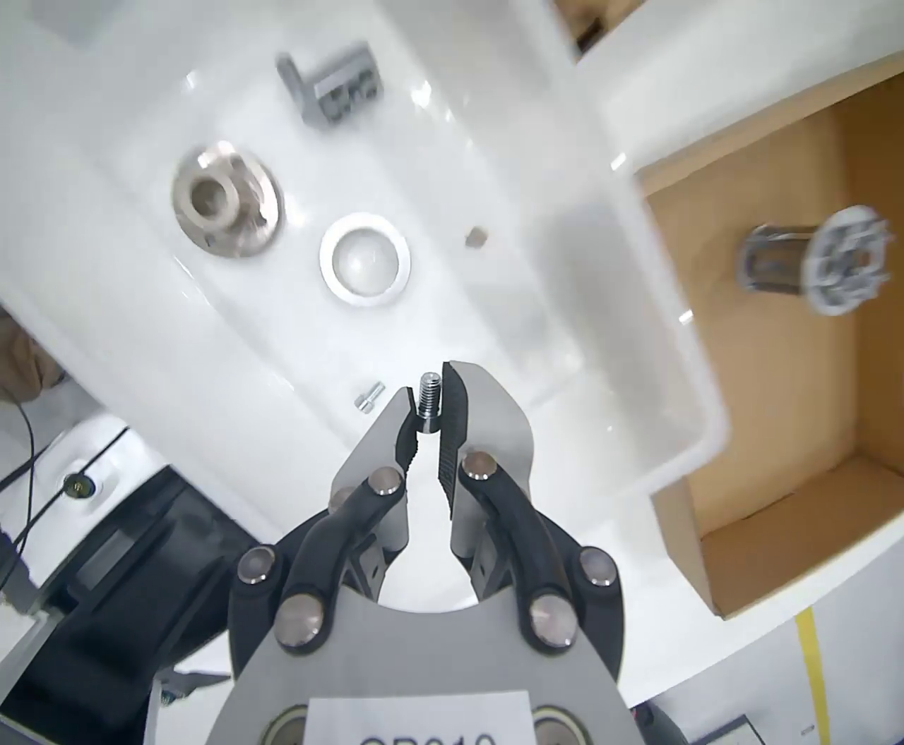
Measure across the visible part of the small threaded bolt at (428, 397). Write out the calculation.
Actual span ≈ 2.0 cm
Opposite edges: (426, 432), (431, 372)
Span in the image = √((431 - 426)² + (432 - 372)²) = 60 px
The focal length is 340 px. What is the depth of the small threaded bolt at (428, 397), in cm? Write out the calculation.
Depth = focal length · actual span / span in the image = 340 · 2.0 / 60 = 11.3 cm
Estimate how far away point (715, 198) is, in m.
0.212
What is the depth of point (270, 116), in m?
0.178
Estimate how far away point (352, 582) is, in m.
0.071
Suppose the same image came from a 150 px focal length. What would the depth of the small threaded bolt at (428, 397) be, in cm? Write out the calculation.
Depth = focal length · actual span / span in the image = 150 · 2.0 / 60 = 5.0 cm
